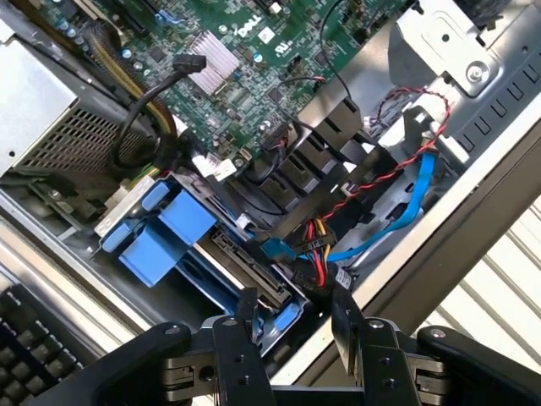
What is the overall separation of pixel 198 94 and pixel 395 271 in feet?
0.795

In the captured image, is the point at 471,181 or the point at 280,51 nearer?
the point at 471,181

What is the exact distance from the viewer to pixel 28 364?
0.312 metres

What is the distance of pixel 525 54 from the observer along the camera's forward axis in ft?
0.859

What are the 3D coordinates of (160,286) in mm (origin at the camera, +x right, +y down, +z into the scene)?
(-78, 56, 234)

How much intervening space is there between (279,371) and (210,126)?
0.755 ft

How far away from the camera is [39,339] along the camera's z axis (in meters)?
0.315

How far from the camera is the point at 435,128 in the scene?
19.5 cm

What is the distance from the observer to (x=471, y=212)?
0.630 feet

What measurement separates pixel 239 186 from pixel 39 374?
0.261m

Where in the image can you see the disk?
[169, 233]

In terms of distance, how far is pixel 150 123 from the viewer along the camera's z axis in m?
0.330

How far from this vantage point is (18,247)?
0.340 metres

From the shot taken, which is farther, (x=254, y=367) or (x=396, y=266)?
(x=396, y=266)

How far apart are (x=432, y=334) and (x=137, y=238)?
0.513 feet

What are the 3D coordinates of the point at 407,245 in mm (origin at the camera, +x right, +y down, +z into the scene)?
(79, 22, 190)

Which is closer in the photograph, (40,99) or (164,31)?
(40,99)

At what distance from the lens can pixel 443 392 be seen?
0.096 m
